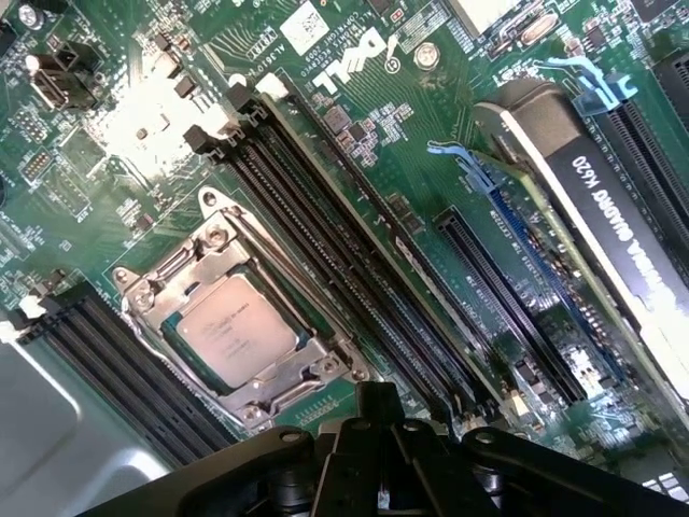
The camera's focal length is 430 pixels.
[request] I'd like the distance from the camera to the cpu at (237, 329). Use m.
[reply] Roughly 0.174 meters.
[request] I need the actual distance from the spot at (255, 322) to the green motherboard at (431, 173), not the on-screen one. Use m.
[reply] Roughly 0.089 meters.
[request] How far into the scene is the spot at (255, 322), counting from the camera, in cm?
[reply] Roughly 17.1 centimeters.
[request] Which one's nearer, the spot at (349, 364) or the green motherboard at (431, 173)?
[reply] The green motherboard at (431, 173).
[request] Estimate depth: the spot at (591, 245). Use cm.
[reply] Roughly 8.3 centimeters.
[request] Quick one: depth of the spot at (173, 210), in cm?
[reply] Roughly 16.9 centimeters.
